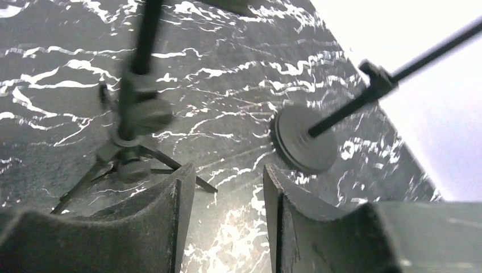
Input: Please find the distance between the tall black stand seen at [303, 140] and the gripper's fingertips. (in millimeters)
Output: 219 mm
